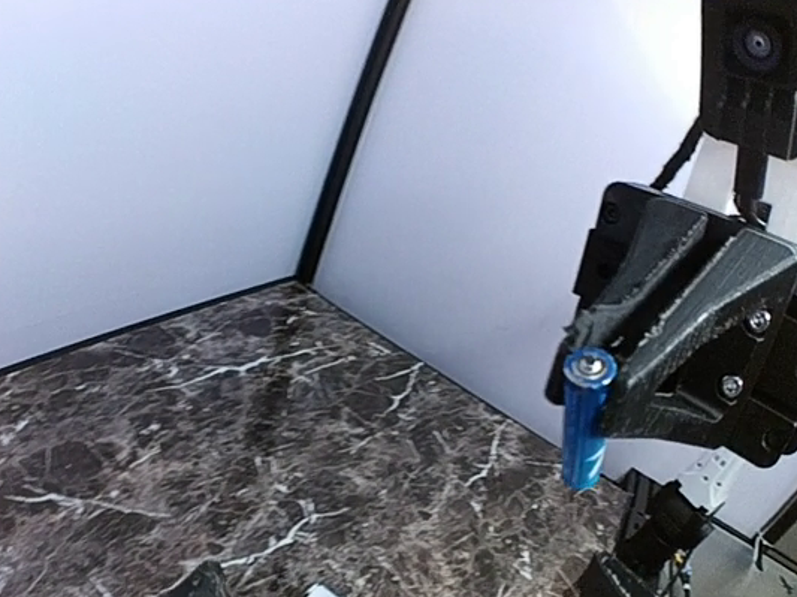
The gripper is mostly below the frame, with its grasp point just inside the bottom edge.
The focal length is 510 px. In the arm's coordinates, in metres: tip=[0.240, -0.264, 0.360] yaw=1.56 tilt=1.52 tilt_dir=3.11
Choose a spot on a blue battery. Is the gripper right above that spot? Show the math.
Blue battery: at (589, 367)
Going straight down, the gripper lands: below the picture
Offset right in the picture ≈ 0.021 m
Offset up in the picture ≈ 0.023 m
Picture right, in the arm's axes = (cos(yaw), sin(yaw)) = (cos(1.56), sin(1.56)) = (0.011, 1.000)
Picture up, in the arm's axes = (-sin(yaw), cos(yaw)) = (-1.000, 0.011)
Move = offset right * picture right + offset up * picture up = 0.021 * (0.011, 1.000) + 0.023 * (-1.000, 0.011) = (-0.023, 0.021) m
Target = tip + move = (0.240, -0.264) + (-0.023, 0.021) = (0.217, -0.243) m
Length of the move = sqrt((-0.023)^2 + 0.021^2) = 0.031 m
Lined up (within 0.02 m)? 0.031 >= 0.02, so no
